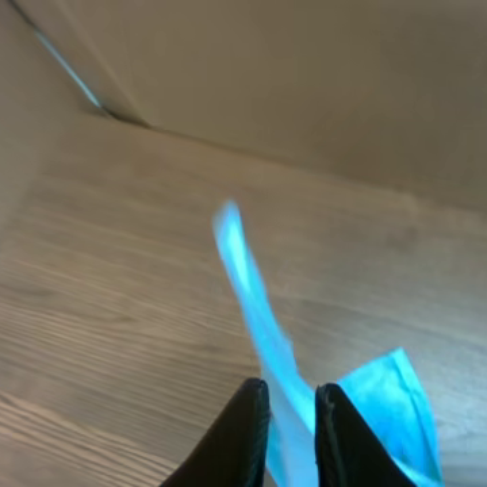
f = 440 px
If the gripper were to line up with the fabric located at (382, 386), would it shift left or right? Right.
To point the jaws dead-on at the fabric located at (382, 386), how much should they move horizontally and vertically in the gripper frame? 3.7 in right and 10.7 in down.
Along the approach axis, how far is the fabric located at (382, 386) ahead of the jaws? About 11.3 in.
